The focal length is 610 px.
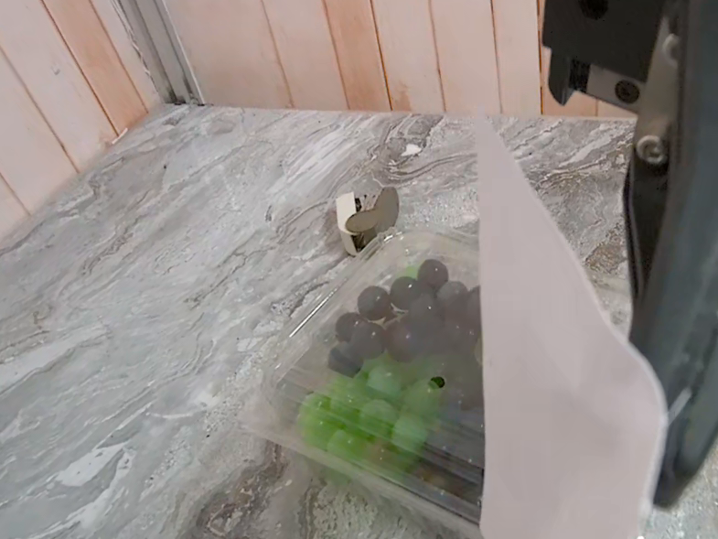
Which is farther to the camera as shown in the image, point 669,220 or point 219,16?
point 219,16

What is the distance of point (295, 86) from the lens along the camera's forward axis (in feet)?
2.573

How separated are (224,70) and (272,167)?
0.230m

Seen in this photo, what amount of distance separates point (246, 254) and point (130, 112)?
33.3cm

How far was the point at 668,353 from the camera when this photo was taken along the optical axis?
6.4 centimetres

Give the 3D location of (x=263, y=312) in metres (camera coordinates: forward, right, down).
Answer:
(0.485, -0.062, 0.029)

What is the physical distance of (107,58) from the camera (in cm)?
76.1

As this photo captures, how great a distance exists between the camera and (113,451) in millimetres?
424

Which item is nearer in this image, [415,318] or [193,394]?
[415,318]

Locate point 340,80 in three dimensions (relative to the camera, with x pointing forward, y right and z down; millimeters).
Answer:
(758, -13, -208)

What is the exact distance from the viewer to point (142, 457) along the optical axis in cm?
41.5

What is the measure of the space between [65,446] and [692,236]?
1.434ft

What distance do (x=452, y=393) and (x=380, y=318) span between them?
61 millimetres

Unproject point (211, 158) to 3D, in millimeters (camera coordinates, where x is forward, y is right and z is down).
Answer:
(667, -132, -101)

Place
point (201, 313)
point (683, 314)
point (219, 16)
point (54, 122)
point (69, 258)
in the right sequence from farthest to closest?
point (219, 16) → point (54, 122) → point (69, 258) → point (201, 313) → point (683, 314)

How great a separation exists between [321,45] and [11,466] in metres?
0.487

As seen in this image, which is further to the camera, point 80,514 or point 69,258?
point 69,258

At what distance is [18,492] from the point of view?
420 mm

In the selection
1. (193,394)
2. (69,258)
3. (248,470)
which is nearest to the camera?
(248,470)

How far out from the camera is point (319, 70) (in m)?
0.759

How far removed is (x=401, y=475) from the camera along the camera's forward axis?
0.299 metres

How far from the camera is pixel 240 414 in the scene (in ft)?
1.374

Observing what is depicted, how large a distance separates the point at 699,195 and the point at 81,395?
45.9 cm
